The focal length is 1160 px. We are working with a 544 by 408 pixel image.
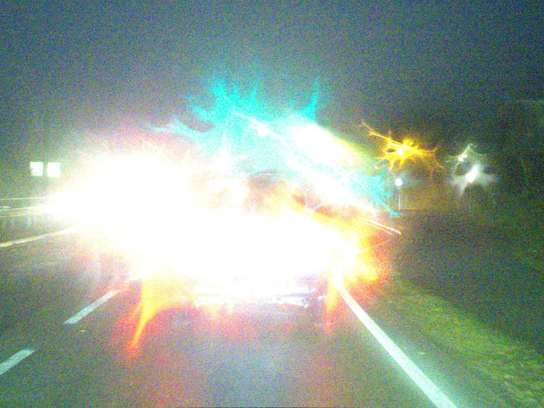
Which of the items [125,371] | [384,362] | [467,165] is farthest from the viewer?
[467,165]

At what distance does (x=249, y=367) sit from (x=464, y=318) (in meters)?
2.44

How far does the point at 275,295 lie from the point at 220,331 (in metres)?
0.72

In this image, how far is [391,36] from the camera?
255ft

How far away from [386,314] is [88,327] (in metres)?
3.77

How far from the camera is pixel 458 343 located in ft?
35.0

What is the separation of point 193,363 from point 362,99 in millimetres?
69398

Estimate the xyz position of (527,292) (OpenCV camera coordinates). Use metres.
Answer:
(3.52, 1.21, 16.11)

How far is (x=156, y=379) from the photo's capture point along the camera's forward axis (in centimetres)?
928

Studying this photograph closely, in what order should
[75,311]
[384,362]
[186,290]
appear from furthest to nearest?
[75,311], [186,290], [384,362]

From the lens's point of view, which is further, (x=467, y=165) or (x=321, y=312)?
(x=467, y=165)

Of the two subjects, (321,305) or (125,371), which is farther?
(321,305)

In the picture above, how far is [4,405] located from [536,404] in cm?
373

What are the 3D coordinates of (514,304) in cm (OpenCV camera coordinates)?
(302, 123, 1453)

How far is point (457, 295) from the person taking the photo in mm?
15158

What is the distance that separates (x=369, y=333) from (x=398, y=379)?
6.10 feet

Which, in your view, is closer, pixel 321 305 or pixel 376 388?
pixel 376 388

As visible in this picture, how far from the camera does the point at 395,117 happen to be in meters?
78.4

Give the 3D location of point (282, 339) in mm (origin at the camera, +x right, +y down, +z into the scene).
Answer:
(104, 1361, 11748)

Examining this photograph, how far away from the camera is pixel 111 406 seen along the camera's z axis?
26.9ft

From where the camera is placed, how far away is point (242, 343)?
38.5 feet

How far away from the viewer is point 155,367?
9745 millimetres

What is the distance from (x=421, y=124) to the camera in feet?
257
